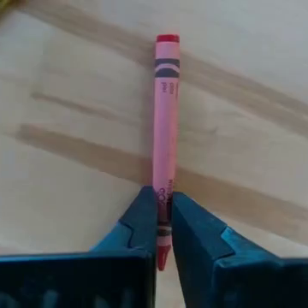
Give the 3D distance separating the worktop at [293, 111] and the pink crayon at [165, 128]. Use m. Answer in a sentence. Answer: Measured point to point, the worktop at [293, 111] and the pink crayon at [165, 128] are 0.055 metres apart.
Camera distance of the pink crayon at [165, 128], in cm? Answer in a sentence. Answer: The camera sees the pink crayon at [165, 128] at a depth of 10.3 centimetres.
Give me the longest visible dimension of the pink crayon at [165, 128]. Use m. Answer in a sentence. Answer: The estimate for the length of the pink crayon at [165, 128] is 0.092 metres.
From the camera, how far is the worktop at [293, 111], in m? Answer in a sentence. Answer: The worktop at [293, 111] lies at roughly 0.114 metres from the camera.
